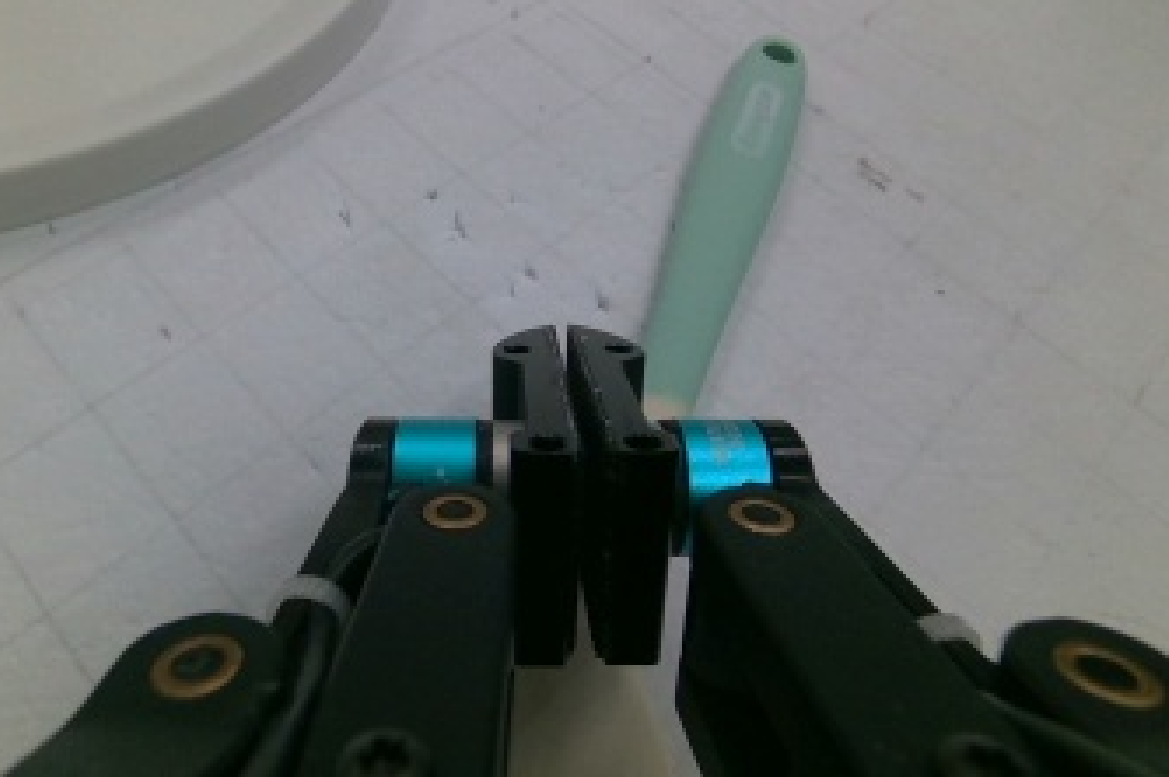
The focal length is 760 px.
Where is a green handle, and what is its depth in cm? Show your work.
Pixel: (729, 183)
Opposite edges: (676, 211), (758, 242)
Span in the image = √((758 − 676)² + (242 − 211)²) = 88 px
Physical span ≈ 1.7 cm
Distance = focal length × physical span ÷ span in the image = 760 × 1.7 ÷ 88 = 14.7 cm
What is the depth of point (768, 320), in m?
0.139
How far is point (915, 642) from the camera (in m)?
0.055
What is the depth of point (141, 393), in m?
0.119
